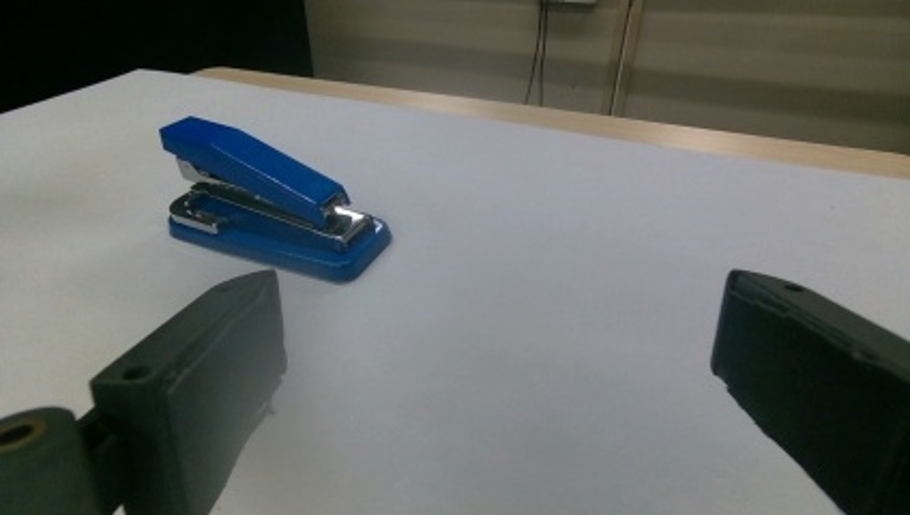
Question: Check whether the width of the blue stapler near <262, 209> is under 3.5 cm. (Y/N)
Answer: N

